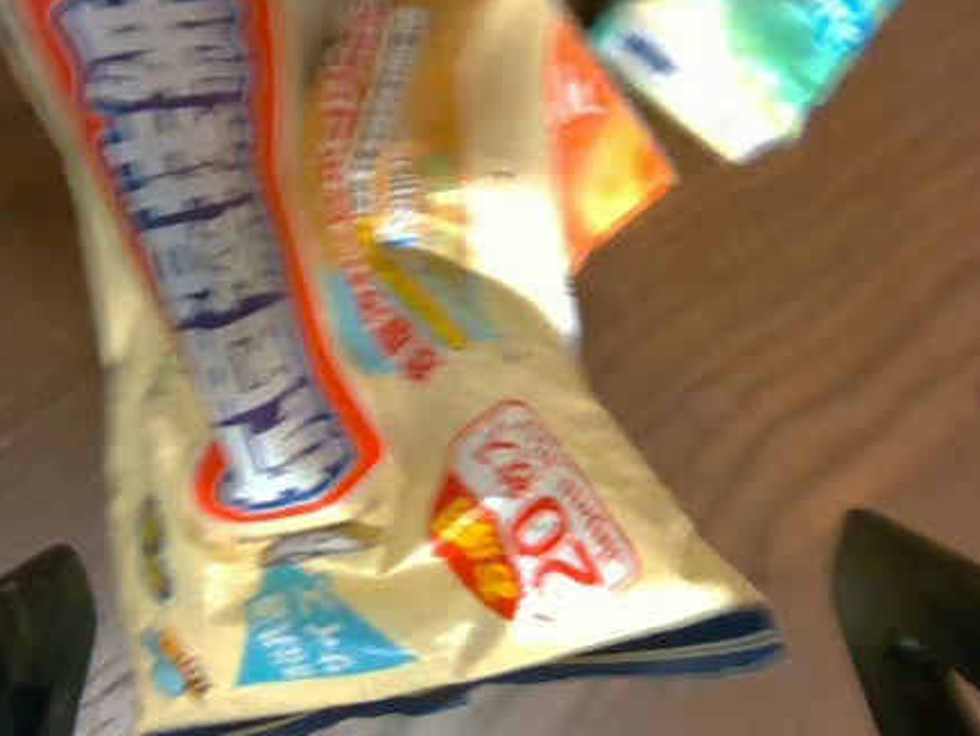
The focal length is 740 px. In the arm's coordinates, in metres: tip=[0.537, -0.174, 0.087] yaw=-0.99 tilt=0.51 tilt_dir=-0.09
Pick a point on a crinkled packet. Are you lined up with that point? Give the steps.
Crinkled packet: pixel (406, 533)
Going straight down, the gripper lands at: (366, 507)
Offset right in the image ~ 0.008 m
Offset up in the image ~ -0.006 m
Image right, in the arm's axes = (cos(yaw), sin(yaw)) = (cos(-0.99), sin(-0.99)) = (0.549, -0.836)
Image up, in the arm's axes = (-sin(yaw), cos(yaw)) = (0.836, 0.549)
Move = offset right * image right + offset up * image up = 0.008 * (0.549, -0.836) + (-0.006) * (0.836, 0.549) = (-0.001, -0.010) m
Target = tip + move = (0.537, -0.174) + (-0.001, -0.010) = (0.536, -0.184) m
Distance to move = sqrt((-0.001)**2 + (-0.010)**2) = 0.010 m
Lined up (within 0.02 m)? 0.010 < 0.02, so yes
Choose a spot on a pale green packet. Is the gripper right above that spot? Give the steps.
Pale green packet: pixel (736, 26)
Going straight down, the gripper lands at: (366, 507)
Offset right in the image ~ 0.091 m
Offset up in the image ~ 0.102 m
Image right, in the arm's axes = (cos(yaw), sin(yaw)) = (cos(-0.99), sin(-0.99)) = (0.549, -0.836)
Image up, in the arm's axes = (-sin(yaw), cos(yaw)) = (0.836, 0.549)
Move = offset right * image right + offset up * image up = 0.091 * (0.549, -0.836) + 0.102 * (0.836, 0.549) = (0.135, -0.020) m
Target = tip + move = (0.537, -0.174) + (0.135, -0.020) = (0.672, -0.194) m
Distance to move = sqrt(0.135**2 + (-0.020)**2) = 0.136 m
Lined up (within 0.02 m)? 0.136 >= 0.02, so no
